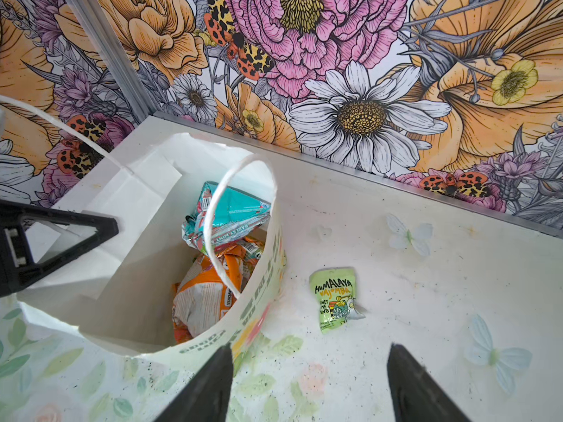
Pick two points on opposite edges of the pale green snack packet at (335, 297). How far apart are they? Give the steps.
Actual span ≈ 7.0 cm
Edges: (318, 302), (355, 292)
Span in pixels = √((355 - 318)² + (302 - 292)²) = 38 px
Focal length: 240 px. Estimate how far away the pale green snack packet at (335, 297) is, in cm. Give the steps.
Distance from the camera = focal length × actual span / span in pixels = 240 × 7.0 / 38 = 44.2 cm
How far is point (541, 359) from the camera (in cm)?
40.9
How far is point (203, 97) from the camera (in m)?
0.629
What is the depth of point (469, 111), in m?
0.432
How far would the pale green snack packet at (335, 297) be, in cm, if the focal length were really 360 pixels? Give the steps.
Distance from the camera = focal length × actual span / span in pixels = 360 × 7.0 / 38 = 66.3 cm
